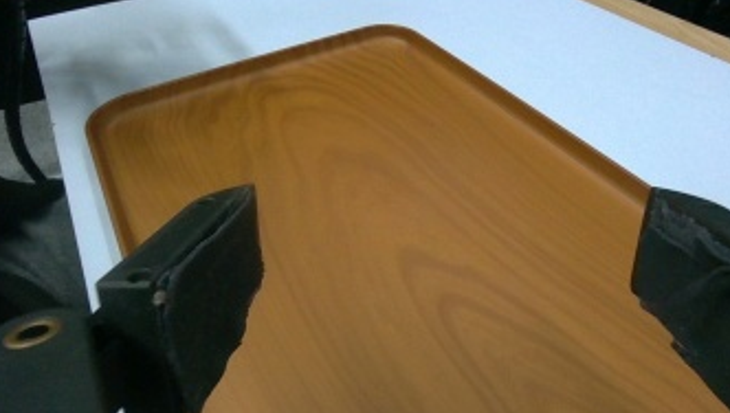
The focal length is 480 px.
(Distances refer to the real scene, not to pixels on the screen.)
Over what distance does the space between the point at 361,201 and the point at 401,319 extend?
8.2 centimetres

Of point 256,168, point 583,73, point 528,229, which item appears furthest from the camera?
point 583,73

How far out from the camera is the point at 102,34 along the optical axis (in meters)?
0.454

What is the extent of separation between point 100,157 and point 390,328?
219 millimetres

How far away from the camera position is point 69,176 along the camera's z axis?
30.8cm

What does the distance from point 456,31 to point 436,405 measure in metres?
0.351

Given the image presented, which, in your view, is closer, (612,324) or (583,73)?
(612,324)

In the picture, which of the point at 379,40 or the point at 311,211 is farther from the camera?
the point at 379,40

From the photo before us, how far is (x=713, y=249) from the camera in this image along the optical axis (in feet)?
0.233

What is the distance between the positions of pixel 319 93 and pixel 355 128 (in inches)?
2.12

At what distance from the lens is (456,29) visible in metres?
0.445

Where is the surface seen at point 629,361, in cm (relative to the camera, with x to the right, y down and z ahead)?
(11.7, 6.9, 20.4)

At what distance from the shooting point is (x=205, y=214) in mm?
85

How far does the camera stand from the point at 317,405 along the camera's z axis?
0.200 m

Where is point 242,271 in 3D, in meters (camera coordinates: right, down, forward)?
(-0.022, 0.012, 0.089)

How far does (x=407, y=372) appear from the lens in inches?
8.16

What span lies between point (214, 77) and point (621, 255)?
313 millimetres

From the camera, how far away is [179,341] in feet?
0.227

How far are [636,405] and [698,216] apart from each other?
15.2 centimetres

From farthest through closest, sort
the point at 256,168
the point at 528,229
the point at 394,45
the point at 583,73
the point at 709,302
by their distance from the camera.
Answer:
the point at 394,45 > the point at 583,73 > the point at 256,168 > the point at 528,229 > the point at 709,302

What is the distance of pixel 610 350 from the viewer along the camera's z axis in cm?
20.8

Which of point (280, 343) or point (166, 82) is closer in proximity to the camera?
point (280, 343)

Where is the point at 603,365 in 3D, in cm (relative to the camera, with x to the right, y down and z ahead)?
(10.5, 7.0, 20.4)
